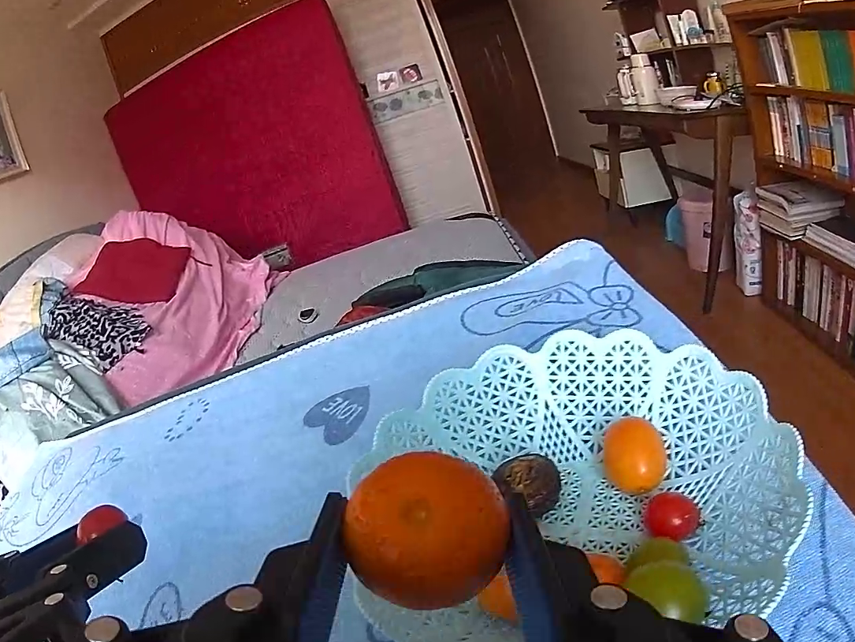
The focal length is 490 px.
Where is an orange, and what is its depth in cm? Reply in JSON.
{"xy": [425, 522], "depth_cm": 9.9}
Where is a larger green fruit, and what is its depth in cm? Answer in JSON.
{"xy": [670, 586], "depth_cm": 14.6}
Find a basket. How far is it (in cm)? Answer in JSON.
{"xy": [552, 401], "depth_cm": 28.7}
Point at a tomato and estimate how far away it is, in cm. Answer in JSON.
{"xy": [670, 515], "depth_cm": 19.9}
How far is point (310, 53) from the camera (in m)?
2.411
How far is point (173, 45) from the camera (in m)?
2.547
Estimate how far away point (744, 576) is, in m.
0.153
